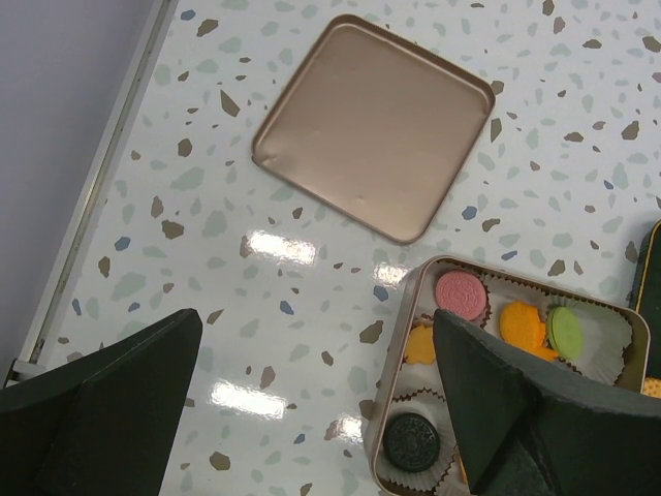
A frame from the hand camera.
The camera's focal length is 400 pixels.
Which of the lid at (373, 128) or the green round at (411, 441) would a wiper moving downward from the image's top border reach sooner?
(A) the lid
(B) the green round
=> A
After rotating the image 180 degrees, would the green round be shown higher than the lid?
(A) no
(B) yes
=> B
